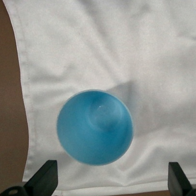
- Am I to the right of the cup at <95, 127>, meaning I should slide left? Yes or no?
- yes
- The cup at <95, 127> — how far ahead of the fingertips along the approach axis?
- 10.0 centimeters
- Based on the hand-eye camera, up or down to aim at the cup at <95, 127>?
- up
